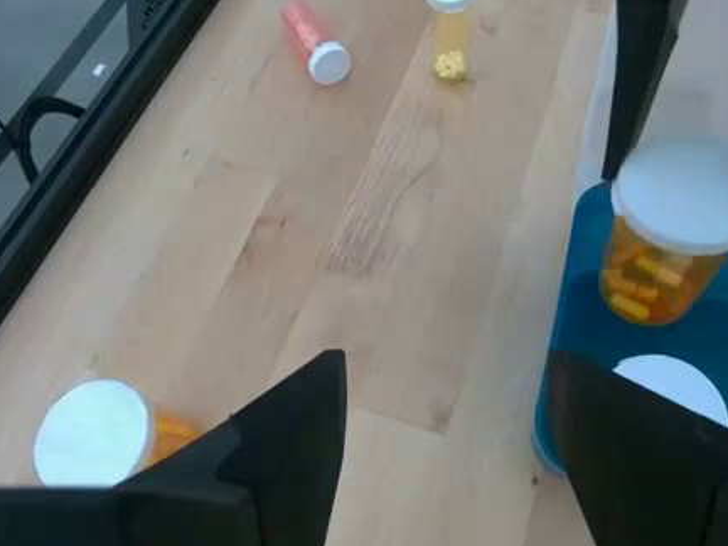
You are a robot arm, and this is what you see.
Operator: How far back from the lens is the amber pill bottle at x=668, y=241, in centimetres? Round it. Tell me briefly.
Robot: The z-distance from the camera to the amber pill bottle at x=668, y=241 is 16 cm.
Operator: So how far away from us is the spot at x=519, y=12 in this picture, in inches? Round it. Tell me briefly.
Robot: In camera coordinates, the spot at x=519, y=12 has a depth of 15 in.
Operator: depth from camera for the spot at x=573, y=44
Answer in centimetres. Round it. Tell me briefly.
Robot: In camera coordinates, the spot at x=573, y=44 has a depth of 35 cm.
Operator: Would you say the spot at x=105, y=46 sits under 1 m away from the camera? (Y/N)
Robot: N.
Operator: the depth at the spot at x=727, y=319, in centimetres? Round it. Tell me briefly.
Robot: The range from the camera to the spot at x=727, y=319 is 26 cm.
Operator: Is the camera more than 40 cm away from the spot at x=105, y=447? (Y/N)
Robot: N.
